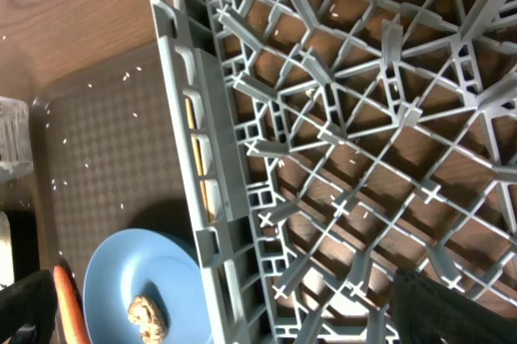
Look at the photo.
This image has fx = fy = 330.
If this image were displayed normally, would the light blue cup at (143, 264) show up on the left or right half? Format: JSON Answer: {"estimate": "left"}
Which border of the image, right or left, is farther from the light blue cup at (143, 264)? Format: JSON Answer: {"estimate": "right"}
